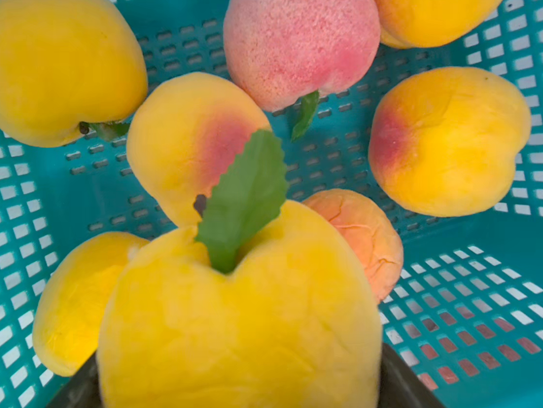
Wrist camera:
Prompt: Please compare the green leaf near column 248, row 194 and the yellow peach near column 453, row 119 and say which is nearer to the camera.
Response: The green leaf

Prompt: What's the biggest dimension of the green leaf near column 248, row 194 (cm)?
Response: 2.9 centimetres

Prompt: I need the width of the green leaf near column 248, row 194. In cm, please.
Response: 1.6 centimetres

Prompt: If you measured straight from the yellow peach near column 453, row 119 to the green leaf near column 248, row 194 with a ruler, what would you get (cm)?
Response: 13.0 centimetres

